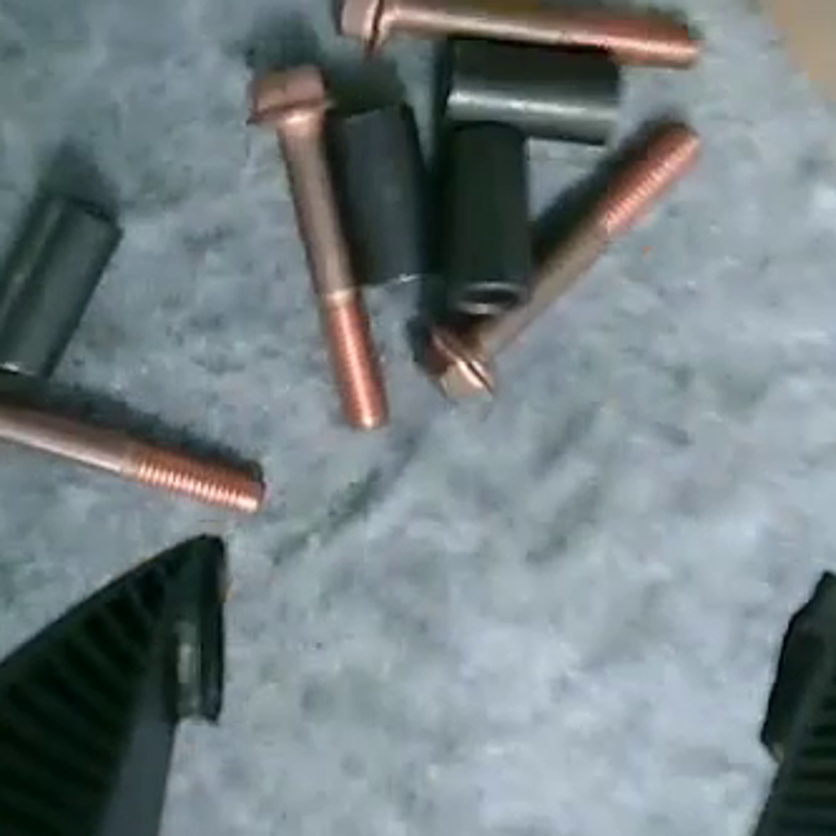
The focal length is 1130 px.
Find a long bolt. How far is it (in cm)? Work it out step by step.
Position in the image: (455, 355)
Endpoints: (440, 385), (671, 126)
Span in the image = √((671 − 440)² + (385 − 126)²) = 347 px
Physical span ≈ 7.2 cm
Distance = focal length × physical span / span in the image = 1130 × 7.2 / 347 = 23.4 cm
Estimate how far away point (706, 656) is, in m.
0.248
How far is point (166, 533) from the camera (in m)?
0.242
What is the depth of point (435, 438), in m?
0.242
